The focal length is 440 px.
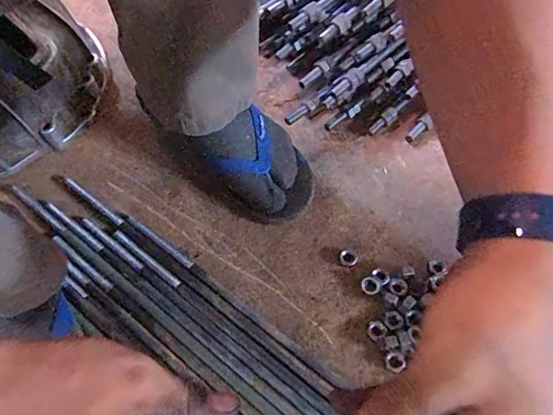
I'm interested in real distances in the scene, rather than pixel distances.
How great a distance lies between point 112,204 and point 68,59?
0.198 m

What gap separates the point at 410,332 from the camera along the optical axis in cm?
43.0

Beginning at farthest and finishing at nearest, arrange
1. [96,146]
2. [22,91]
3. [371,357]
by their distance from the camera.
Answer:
[96,146]
[22,91]
[371,357]

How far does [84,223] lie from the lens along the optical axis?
1.636 feet

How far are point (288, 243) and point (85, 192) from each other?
25.1 cm

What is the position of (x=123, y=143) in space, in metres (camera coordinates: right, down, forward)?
(-0.199, -0.083, 0.565)

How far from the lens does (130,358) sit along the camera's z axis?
0.679ft

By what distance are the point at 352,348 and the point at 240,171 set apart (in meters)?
0.226

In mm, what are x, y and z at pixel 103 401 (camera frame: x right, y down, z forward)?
(-76, 86, 188)

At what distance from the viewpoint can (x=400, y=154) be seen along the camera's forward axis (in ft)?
1.825

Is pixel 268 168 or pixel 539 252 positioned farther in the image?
pixel 268 168

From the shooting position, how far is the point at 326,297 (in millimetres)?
465

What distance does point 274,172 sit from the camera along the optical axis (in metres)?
0.500

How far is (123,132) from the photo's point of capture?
0.576m

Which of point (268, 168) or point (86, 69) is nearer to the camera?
point (268, 168)

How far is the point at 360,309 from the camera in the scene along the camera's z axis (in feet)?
1.488

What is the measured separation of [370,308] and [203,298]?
0.570ft

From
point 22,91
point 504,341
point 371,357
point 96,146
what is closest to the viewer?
point 504,341

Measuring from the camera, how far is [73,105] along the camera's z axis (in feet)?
1.826

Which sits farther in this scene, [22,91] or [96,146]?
[96,146]

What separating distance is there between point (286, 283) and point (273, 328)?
5.5cm

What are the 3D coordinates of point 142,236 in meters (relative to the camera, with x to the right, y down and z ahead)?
(-0.152, 0.033, 0.490)

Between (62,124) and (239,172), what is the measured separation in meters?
0.247
